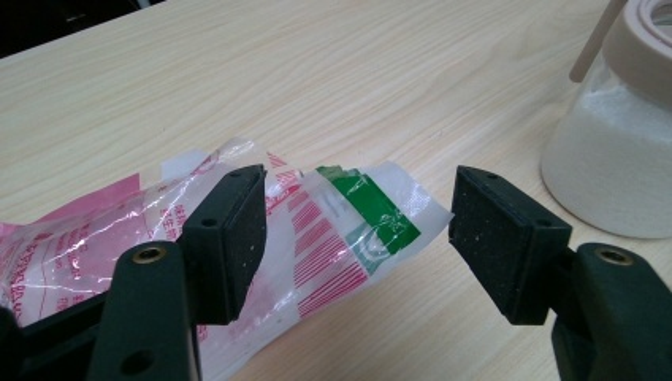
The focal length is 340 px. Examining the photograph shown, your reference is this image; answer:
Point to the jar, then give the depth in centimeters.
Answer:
(609,159), 15.2 centimeters

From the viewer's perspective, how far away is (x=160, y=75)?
1.018 feet

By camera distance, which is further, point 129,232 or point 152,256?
point 129,232

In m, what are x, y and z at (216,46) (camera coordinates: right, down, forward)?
(-0.115, -0.139, 0.333)

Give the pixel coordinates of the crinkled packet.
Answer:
(333, 230)

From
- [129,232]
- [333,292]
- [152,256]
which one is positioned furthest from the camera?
[129,232]

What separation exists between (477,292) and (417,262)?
3.1 centimetres

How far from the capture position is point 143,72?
1.040ft

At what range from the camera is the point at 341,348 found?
15.6cm

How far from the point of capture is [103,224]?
161 mm

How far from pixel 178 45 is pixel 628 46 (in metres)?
0.35

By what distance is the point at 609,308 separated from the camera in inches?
2.05

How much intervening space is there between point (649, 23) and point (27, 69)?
0.48 m

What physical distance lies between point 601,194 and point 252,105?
231 millimetres

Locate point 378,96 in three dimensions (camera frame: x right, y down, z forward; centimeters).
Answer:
(3.4, -7.2, 26.4)

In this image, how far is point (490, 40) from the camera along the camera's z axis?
0.30 m

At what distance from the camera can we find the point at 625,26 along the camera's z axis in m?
0.13

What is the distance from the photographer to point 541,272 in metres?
0.07

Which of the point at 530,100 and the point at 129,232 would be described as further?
the point at 530,100
